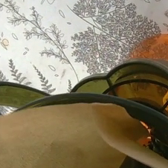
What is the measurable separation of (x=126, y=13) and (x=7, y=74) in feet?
0.52

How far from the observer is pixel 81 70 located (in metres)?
0.33

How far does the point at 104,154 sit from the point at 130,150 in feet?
0.05

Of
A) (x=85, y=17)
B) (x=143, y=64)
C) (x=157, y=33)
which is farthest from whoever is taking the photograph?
(x=85, y=17)

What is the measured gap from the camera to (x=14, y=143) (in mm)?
119

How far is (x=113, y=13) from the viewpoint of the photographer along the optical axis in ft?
0.96

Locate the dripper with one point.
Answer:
(154, 88)

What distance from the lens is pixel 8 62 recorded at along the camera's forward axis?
14.04 inches

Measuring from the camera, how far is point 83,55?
0.32 meters

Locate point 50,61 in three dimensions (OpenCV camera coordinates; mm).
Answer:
(-35, -24, 336)

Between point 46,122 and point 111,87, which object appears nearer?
point 46,122

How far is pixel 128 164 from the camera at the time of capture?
0.372 feet

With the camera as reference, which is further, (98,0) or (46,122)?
(98,0)

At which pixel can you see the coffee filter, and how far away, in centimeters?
(34, 154), 11.9 centimeters

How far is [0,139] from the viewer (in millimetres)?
120

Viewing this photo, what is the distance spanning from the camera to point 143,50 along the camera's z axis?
0.29 m

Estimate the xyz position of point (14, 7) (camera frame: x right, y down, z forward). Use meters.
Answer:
(-0.070, -0.078, 0.333)

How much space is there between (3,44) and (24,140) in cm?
25.1
